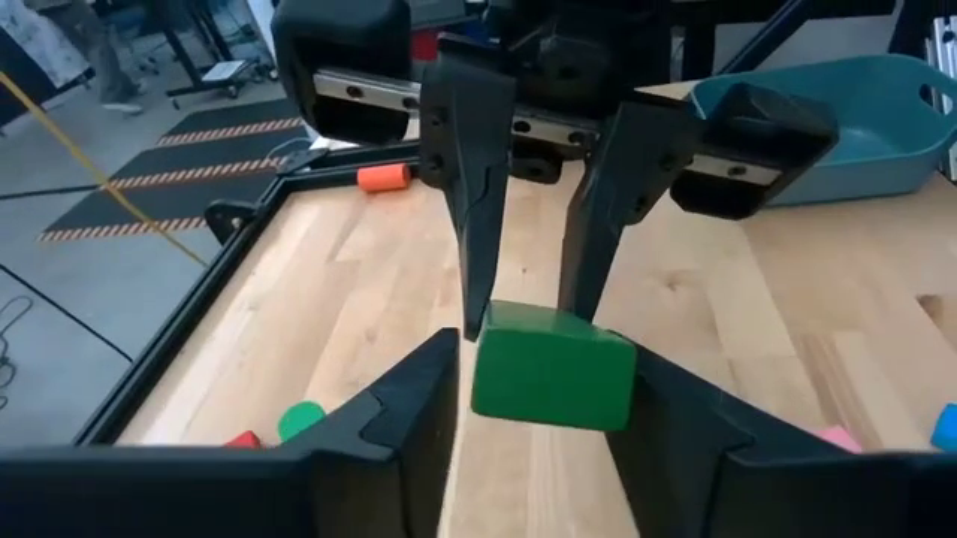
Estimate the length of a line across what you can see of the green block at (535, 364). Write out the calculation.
Physical span ≈ 2.7 cm
Edges: (477, 356), (632, 378)
Apparent span = √((632 − 477)² + (378 − 356)²) = 157 px
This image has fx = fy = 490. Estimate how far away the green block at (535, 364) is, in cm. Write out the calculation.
Distance = focal length × physical span ÷ apparent span = 490 × 2.7 ÷ 157 = 8.4 cm
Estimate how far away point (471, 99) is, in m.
0.148
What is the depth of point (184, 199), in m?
2.742
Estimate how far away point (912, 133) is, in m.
0.453
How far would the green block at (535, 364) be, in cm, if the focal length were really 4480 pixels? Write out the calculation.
Distance = focal length × physical span ÷ apparent span = 4480 × 2.7 ÷ 157 = 77.0 cm
